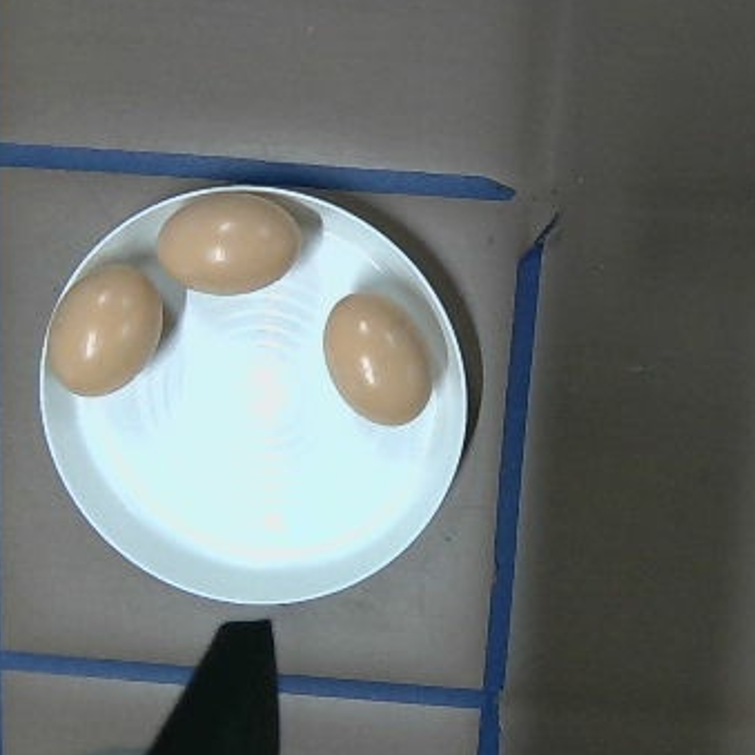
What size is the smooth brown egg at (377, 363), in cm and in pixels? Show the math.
True size ≈ 5.5 cm
Edge pixels: (355, 295), (398, 424)
Size in the image = √((398 - 355)² + (424 - 295)²) = 136 px
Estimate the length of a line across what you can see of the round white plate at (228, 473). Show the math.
True size ≈ 18.3 cm
Edge pixels: (188, 588), (321, 200)
Size in the image = √((321 - 188)² + (588 - 200)²) = 410 px
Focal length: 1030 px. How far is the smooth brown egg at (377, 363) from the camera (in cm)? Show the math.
Distance = focal length × true size / size in the image = 1030 × 5.5 / 136 = 41.7 cm
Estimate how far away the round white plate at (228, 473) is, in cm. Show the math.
Distance = focal length × true size / size in the image = 1030 × 18.3 / 410 = 46.0 cm
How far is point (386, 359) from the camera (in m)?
0.407
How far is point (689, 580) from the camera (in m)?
0.460
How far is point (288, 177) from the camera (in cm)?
43.6
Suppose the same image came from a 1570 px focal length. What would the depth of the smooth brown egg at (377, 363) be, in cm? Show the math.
Distance = focal length × true size / size in the image = 1570 × 5.5 / 136 = 63.5 cm
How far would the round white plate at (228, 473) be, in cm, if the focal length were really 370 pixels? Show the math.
Distance = focal length × true size / size in the image = 370 × 18.3 / 410 = 16.5 cm
